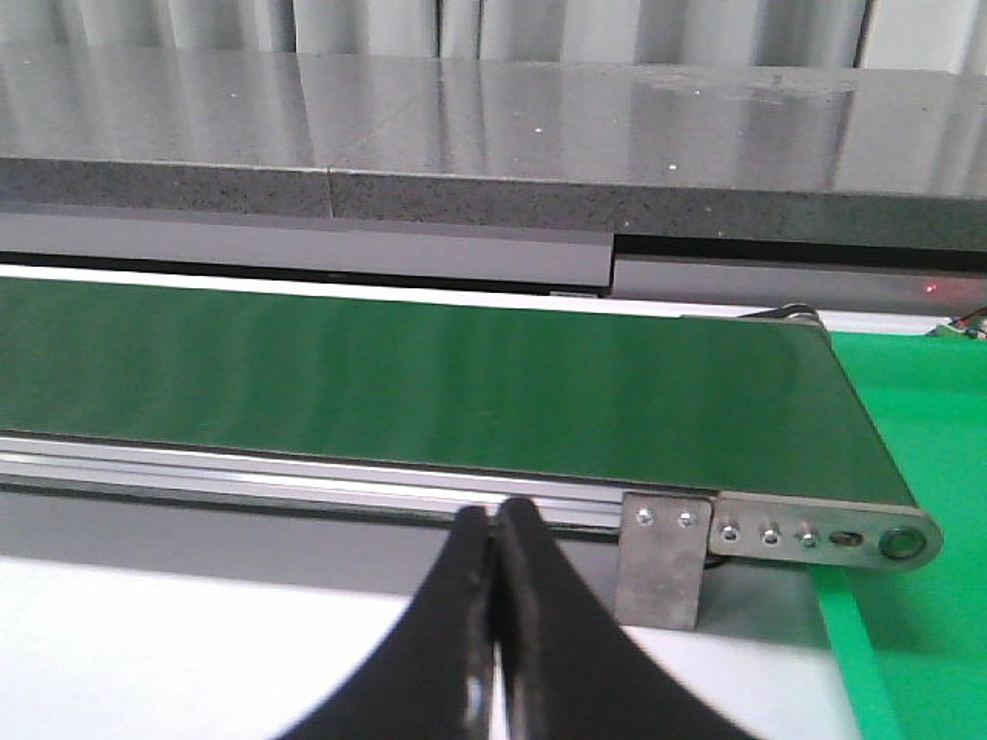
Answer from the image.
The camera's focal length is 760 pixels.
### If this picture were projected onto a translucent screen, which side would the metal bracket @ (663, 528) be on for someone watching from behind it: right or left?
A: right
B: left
B

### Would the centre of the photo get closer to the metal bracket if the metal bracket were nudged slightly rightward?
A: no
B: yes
A

